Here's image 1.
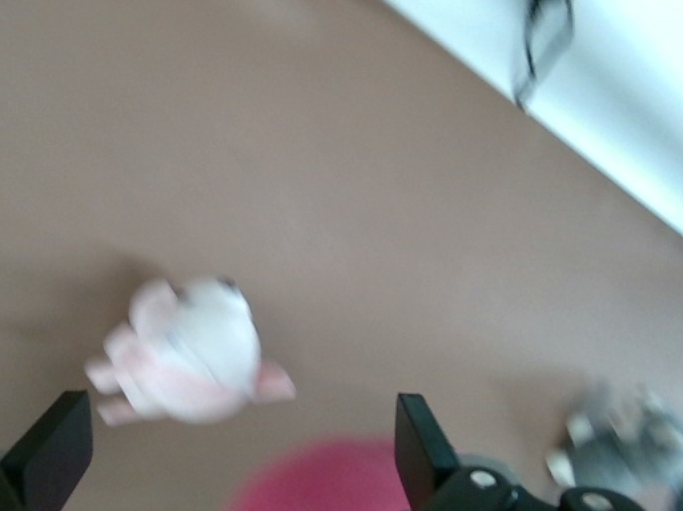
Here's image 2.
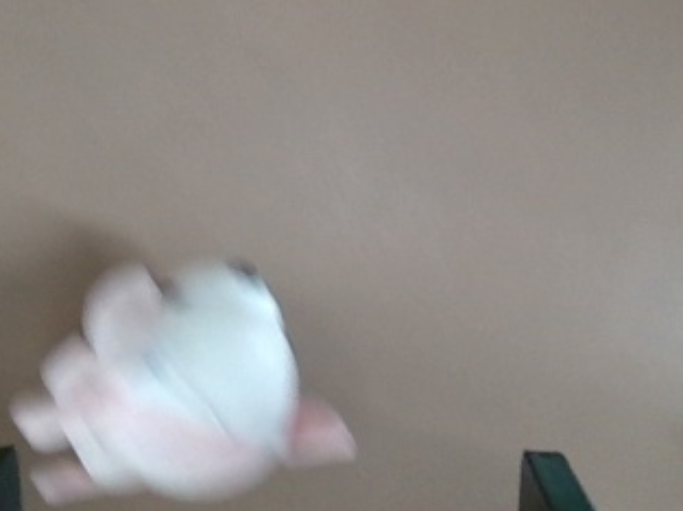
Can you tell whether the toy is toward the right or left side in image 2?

left

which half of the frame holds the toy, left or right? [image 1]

left

